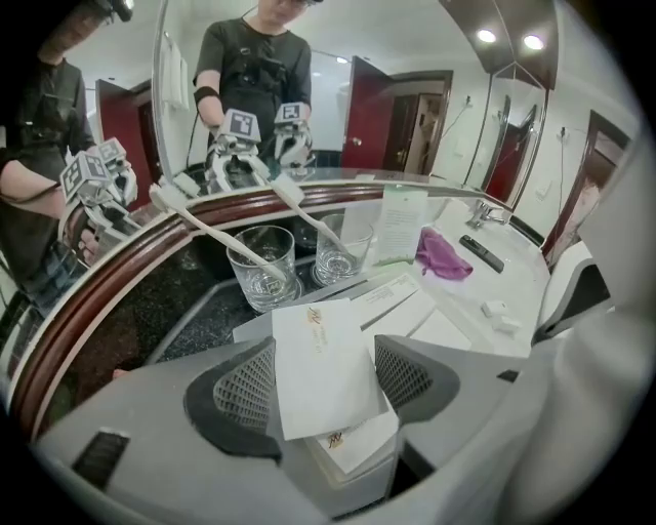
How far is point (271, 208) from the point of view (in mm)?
188

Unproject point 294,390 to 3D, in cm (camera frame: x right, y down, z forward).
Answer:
(-2.0, 8.9, 8.7)

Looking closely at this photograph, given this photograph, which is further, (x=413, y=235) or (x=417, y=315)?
(x=413, y=235)

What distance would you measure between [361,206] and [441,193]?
34.9cm

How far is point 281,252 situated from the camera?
19.4 cm

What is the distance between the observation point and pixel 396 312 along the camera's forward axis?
5.96 inches

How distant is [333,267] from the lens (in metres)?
0.24

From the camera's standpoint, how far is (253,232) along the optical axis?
0.18 m

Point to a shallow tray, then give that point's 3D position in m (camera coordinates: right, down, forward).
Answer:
[195,320], at (-0.181, 0.085, 0.172)

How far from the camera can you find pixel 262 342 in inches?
3.83

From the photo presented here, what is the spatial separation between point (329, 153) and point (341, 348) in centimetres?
274.7

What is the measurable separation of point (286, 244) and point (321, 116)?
234.3cm

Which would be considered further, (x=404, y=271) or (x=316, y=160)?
(x=316, y=160)

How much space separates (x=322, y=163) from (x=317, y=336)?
2711 millimetres

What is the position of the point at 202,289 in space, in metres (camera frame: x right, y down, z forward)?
(-0.179, 0.044, 0.192)

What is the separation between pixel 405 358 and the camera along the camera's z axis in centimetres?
7.4

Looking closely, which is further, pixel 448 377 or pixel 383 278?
pixel 383 278

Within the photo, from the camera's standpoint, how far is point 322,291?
17.4cm
